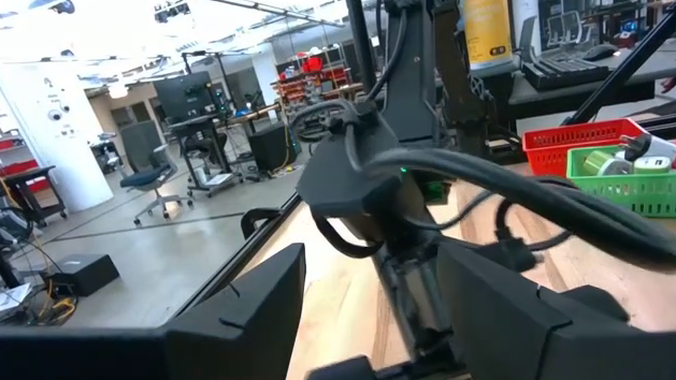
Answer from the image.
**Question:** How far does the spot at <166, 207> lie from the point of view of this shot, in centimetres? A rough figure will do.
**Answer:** 418 centimetres.

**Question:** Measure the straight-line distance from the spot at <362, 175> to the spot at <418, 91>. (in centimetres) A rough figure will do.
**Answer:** 14 centimetres.

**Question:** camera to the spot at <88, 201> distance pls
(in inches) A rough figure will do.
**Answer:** 204 inches.

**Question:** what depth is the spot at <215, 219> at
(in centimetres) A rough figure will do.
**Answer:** 354 centimetres.

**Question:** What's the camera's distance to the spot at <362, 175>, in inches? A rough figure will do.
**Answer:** 7 inches.

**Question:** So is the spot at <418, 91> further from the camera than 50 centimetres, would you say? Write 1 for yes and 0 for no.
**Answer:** 0

